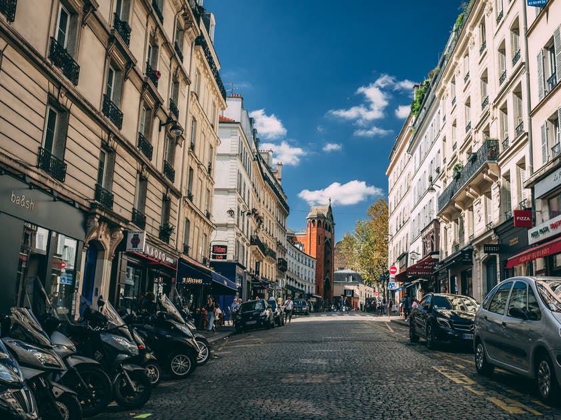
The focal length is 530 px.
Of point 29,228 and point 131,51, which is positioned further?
point 131,51

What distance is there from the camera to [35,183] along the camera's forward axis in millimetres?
13033

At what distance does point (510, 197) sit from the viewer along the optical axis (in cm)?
2316

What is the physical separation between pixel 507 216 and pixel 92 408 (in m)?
20.8

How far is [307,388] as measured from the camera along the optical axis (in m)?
7.52

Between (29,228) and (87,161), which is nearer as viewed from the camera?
(29,228)

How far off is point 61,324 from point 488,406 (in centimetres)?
518

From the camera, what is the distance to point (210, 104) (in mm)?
33613

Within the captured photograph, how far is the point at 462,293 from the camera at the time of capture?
30426 millimetres

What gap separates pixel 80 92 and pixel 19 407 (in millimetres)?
12830

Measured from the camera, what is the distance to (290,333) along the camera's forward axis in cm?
2101

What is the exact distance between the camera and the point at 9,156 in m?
11.9

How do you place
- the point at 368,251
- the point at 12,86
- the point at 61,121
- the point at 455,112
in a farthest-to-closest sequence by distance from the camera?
the point at 368,251
the point at 455,112
the point at 61,121
the point at 12,86

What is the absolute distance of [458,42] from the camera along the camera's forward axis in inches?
1241

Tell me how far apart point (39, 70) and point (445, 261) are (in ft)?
86.5

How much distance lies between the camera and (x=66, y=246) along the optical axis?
1531 cm

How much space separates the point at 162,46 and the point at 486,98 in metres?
15.9

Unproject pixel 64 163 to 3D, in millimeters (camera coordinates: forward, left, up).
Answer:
(14790, 5736, 1237)

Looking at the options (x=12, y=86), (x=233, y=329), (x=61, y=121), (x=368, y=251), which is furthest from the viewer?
(x=368, y=251)

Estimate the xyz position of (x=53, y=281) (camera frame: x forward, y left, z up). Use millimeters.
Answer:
(14410, 5874, -1868)

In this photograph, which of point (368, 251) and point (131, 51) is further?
point (368, 251)

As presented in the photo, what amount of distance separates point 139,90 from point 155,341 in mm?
13200

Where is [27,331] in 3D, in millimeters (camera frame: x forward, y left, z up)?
(5076, 2293, -1109)
